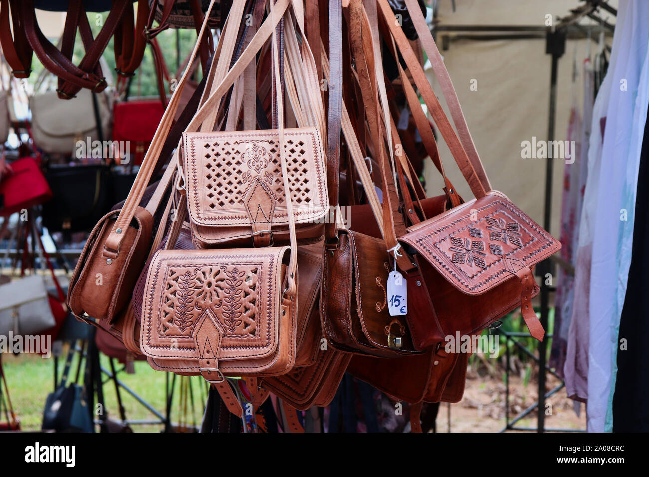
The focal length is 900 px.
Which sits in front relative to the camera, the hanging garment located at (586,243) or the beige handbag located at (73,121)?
The hanging garment.
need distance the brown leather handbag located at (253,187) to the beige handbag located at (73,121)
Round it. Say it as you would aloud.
One hundred seventeen centimetres.
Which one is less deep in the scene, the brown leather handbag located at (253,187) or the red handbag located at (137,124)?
The brown leather handbag.
